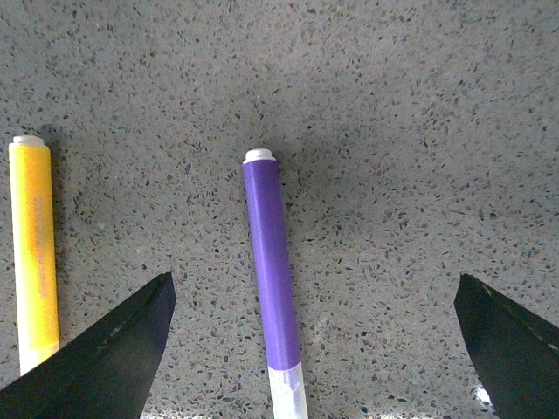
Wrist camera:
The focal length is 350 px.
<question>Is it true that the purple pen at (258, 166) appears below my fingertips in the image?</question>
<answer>No.</answer>
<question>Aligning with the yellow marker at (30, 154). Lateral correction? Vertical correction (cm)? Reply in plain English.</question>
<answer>The offset is 12.2 centimetres left and 1.4 centimetres up.</answer>
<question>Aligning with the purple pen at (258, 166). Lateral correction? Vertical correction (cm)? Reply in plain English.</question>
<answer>The offset is 1.8 centimetres left and 1.2 centimetres up.</answer>
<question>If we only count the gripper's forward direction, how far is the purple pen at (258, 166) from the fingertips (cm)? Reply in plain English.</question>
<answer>Still 6.4 centimetres.</answer>
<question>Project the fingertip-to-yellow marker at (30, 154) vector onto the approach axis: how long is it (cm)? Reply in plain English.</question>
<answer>7.2 centimetres or so.</answer>
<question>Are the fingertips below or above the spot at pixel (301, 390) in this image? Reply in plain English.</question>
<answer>The fingertips appear above the spot at pixel (301, 390) in the image.</answer>
